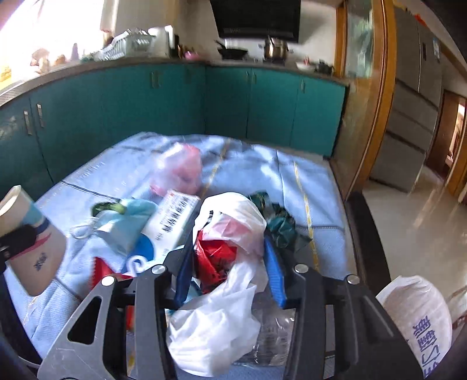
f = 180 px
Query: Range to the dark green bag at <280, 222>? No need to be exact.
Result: Roughly 16 centimetres from the viewpoint.
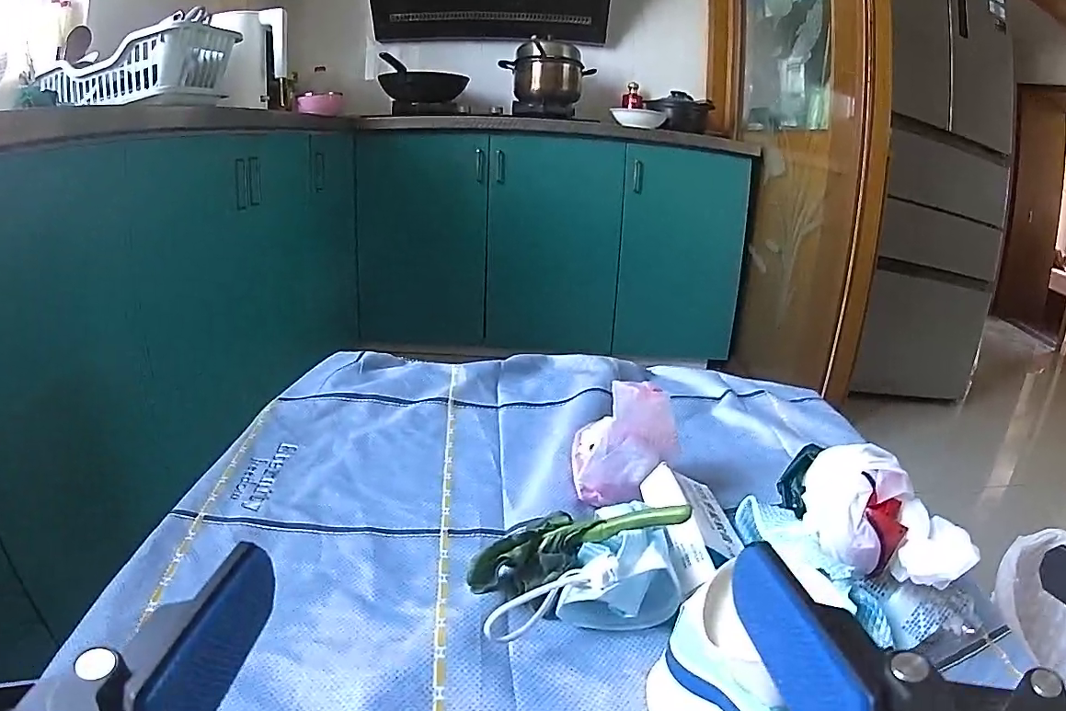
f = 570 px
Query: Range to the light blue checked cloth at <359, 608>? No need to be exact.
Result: Roughly 27 centimetres from the viewpoint.
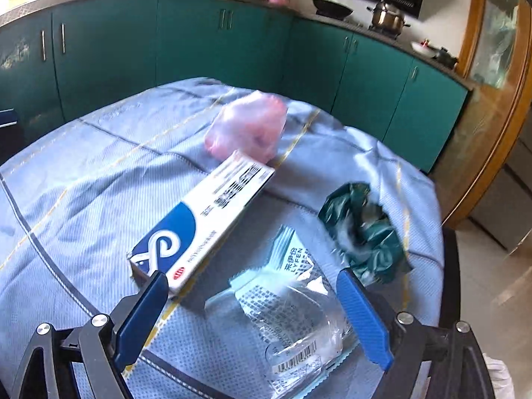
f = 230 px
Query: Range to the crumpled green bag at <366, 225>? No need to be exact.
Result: Roughly 15 centimetres from the viewpoint.
